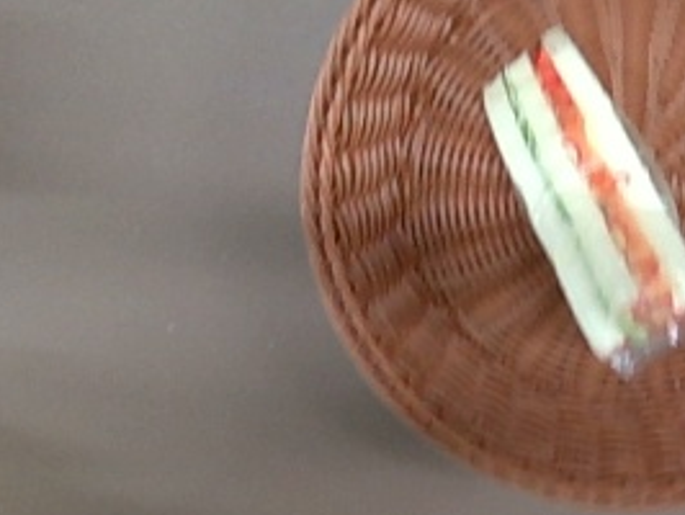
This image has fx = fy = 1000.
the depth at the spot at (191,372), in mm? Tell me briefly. Measured from the camera, the spot at (191,372) is 545 mm away.
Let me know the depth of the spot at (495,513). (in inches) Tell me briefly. Relative to the camera, the spot at (495,513) sits at a depth of 20.7 in.
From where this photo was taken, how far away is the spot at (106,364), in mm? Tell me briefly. The estimated depth of the spot at (106,364) from the camera is 555 mm.
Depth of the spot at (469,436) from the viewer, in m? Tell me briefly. The distance from the camera to the spot at (469,436) is 0.466 m.
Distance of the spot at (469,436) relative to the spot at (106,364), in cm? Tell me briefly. The Euclidean distance from the spot at (106,364) to the spot at (469,436) measures 20.4 cm.
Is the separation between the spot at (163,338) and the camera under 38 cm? no
